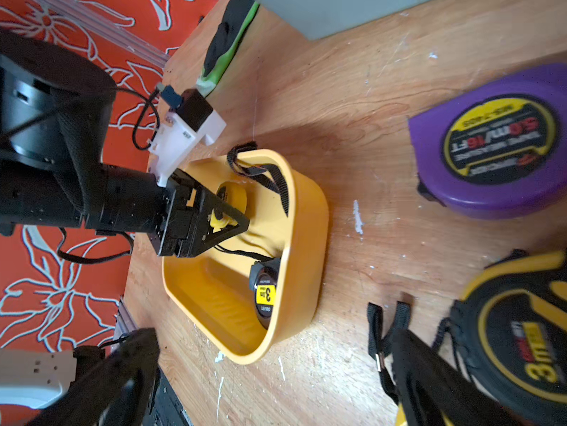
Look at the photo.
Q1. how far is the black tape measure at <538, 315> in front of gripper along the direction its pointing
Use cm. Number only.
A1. 0.9

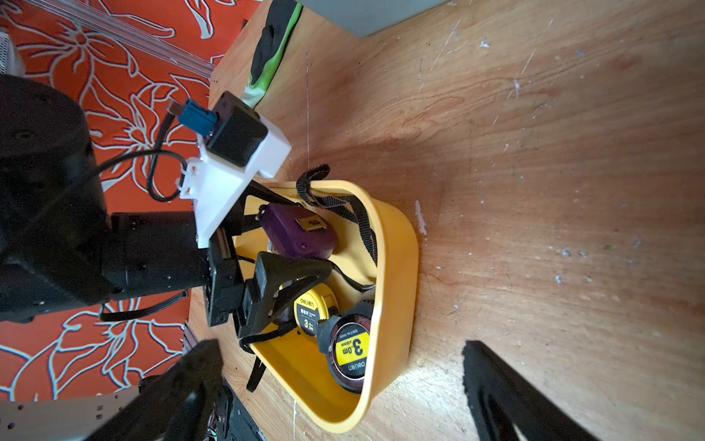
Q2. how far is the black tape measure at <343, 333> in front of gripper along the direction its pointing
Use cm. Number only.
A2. 7.4

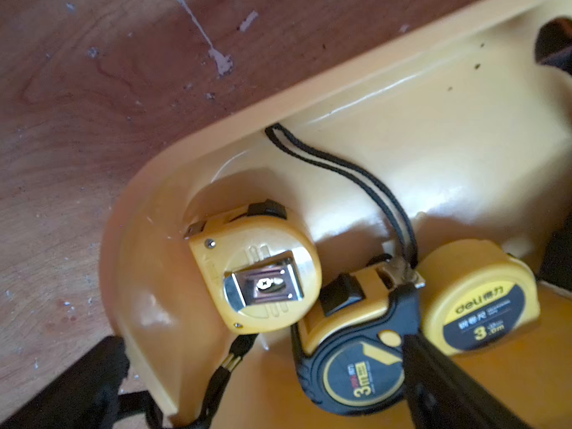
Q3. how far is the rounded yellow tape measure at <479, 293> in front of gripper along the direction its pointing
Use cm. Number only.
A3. 3.0

